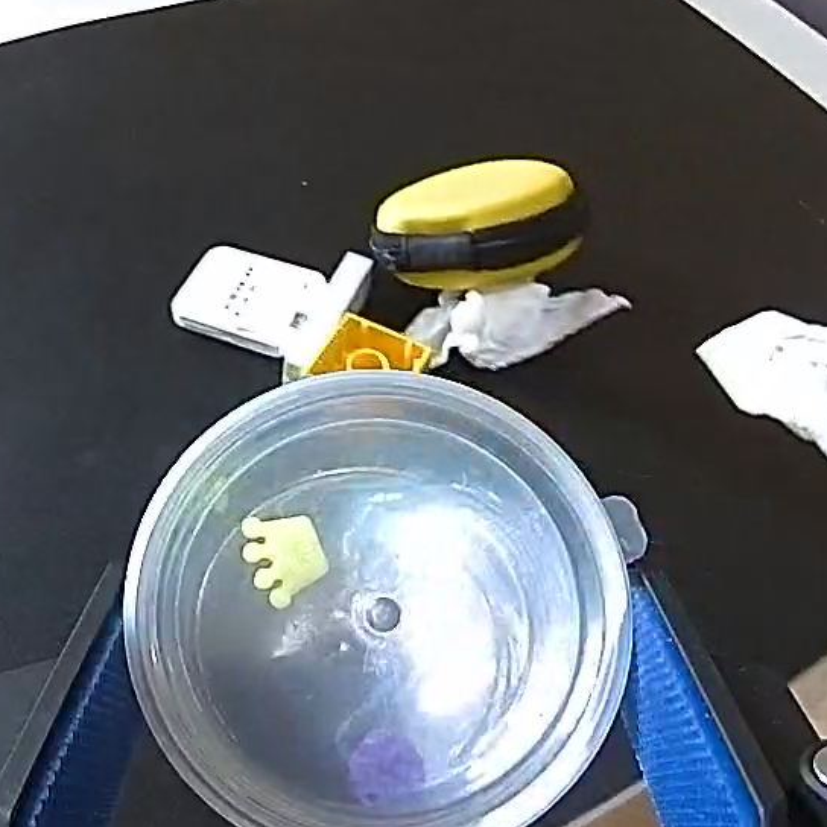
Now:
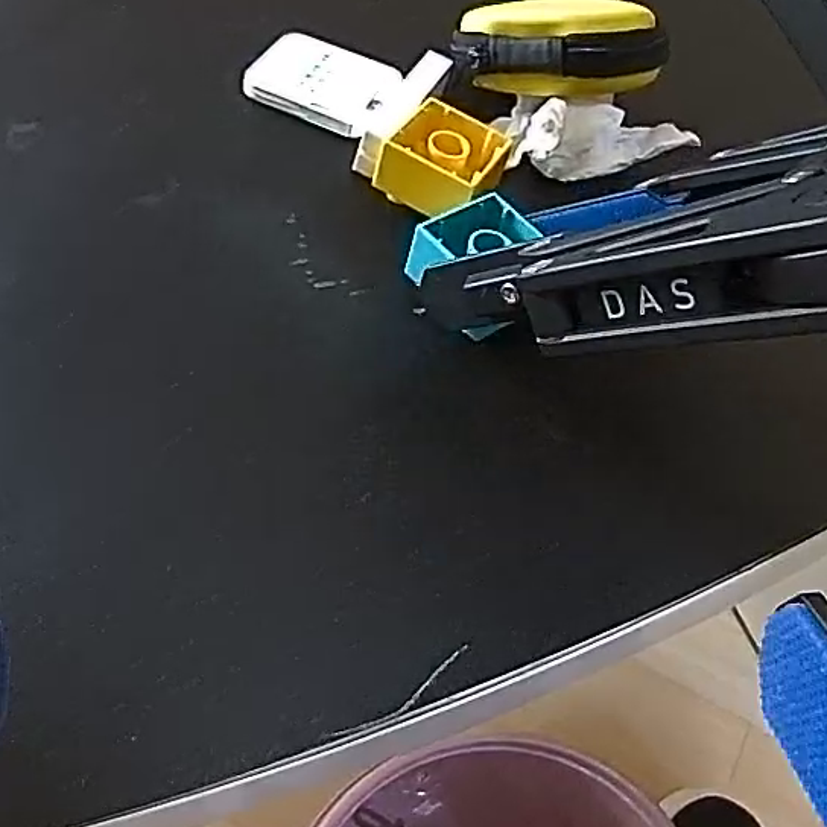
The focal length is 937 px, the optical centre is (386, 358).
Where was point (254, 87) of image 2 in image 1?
[182, 315]
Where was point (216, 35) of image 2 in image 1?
[149, 254]
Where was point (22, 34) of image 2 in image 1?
out of view
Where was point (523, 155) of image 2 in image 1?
[451, 351]
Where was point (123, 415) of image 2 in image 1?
hidden
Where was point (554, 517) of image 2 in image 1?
hidden
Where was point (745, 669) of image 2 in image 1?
hidden
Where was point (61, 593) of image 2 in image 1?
out of view
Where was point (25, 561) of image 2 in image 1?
out of view
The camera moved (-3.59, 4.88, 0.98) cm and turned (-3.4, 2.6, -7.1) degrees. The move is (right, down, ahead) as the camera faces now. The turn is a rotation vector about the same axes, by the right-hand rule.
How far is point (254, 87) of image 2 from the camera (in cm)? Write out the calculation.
Match in image 1: (182, 315)
Lens distortion: too large to triangulate
Depth by eye ≈ 30.5 cm
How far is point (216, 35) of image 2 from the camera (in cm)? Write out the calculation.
Match in image 1: (149, 254)
Lens distortion: too large to triangulate
Depth by eye ≈ 33.2 cm
